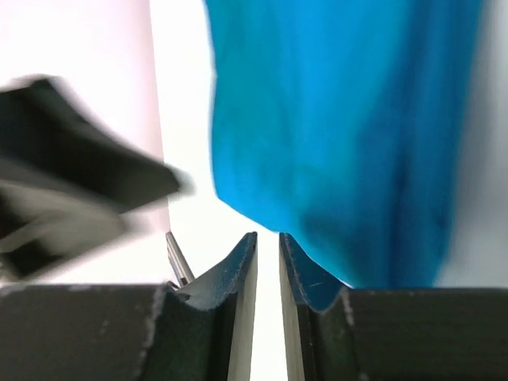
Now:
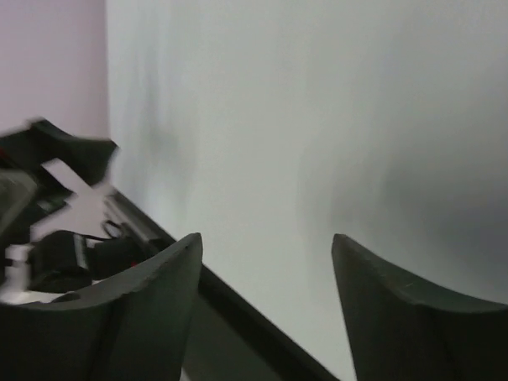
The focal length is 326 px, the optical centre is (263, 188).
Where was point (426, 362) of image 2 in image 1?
on the gripper
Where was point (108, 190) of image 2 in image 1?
[167, 230]
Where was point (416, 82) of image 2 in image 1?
out of view
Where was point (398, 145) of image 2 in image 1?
out of view
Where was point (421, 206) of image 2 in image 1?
out of view
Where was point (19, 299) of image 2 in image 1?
hidden
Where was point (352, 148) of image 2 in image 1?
out of view
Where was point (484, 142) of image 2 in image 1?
out of view
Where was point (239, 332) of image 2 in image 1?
out of view
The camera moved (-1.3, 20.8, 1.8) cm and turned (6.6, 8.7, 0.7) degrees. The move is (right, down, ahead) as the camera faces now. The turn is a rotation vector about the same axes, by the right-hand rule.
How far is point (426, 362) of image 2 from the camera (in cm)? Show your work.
In image 1: it moves with the camera, so can't triangulate
Depth by eye: about 6.1 cm
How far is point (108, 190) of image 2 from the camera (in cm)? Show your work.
In image 1: (167, 230)
Lens distortion: small
With the camera's turn undone = (167, 230) rotated by (-6.6, -8.7, -0.7) degrees = (108, 274)
Disparity in y = 274 - 190 = 84 px
Pixels from centre = 274 - 188 = 86 px
Depth = (focal length * move down - pixels from centre * move ahead) / disparity = (326 * 20.8 - 86 * 1.8) / 84 = (6780.8 - 154.8) / 84 = 6626 / 84 = 78.9 cm
